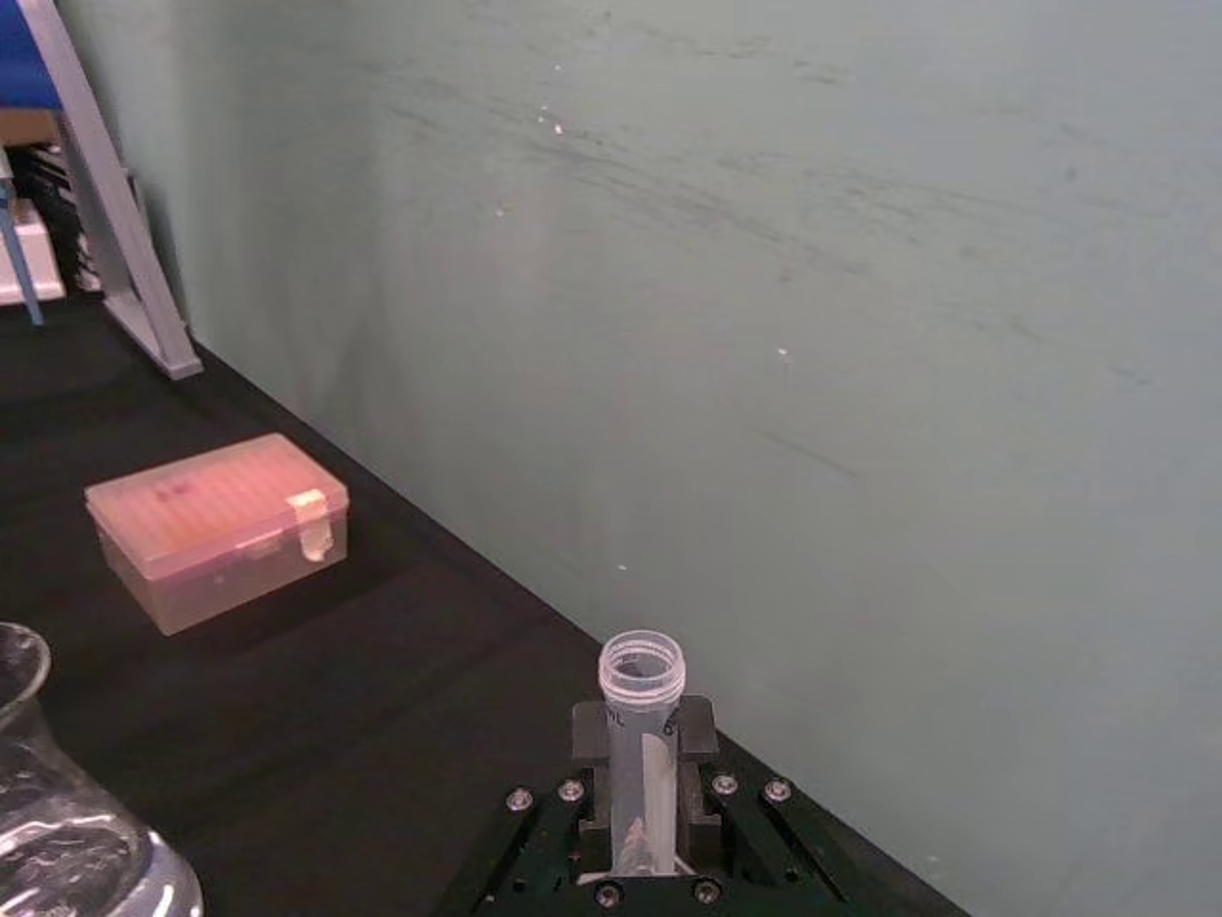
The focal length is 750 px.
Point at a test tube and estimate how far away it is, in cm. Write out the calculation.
Pixel: (634, 650)
Edge pixels: (610, 753), (676, 753)
Size in the image = 676 - 610 = 66 px
True size ≈ 1.3 cm
Depth = focal length · true size / size in the image = 750 · 1.3 / 66 = 14.8 cm
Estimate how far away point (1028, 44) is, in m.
0.493
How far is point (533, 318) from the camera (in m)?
0.886
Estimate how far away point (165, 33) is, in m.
1.218
